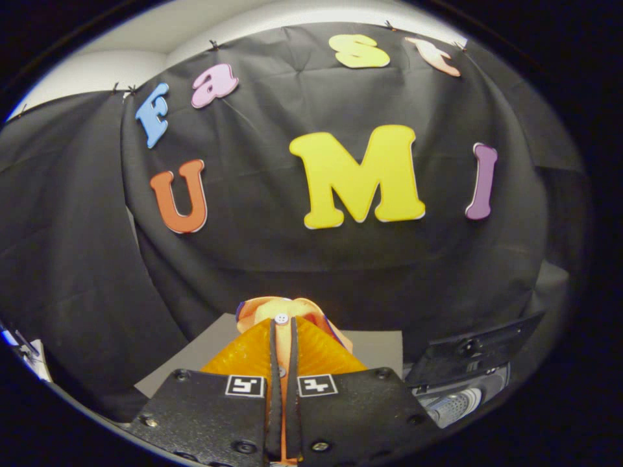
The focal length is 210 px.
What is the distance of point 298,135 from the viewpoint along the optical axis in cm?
52.9

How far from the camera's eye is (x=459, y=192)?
517 millimetres

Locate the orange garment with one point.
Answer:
[280,307]

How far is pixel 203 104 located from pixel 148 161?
37.1 cm

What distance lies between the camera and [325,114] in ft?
1.628

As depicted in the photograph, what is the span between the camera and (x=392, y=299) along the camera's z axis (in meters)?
0.679

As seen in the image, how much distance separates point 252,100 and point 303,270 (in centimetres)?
65.2

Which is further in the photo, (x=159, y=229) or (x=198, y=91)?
(x=159, y=229)

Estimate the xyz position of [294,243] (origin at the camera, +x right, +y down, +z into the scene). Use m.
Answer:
(-0.050, 0.035, 0.643)

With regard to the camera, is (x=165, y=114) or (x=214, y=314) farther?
(x=214, y=314)

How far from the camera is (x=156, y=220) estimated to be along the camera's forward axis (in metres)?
0.691

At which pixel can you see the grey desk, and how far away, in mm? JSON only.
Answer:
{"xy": [377, 347], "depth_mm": 275}

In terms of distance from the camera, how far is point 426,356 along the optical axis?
2.590 feet

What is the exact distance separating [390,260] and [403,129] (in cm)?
45.4

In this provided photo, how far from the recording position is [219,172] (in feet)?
1.969

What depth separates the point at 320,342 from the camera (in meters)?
0.103

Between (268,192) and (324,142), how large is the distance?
234 millimetres

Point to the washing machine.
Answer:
(466, 376)

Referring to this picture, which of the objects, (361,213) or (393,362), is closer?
(393,362)

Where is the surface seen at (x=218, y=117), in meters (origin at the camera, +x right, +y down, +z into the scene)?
(-0.288, -0.442, 0.530)
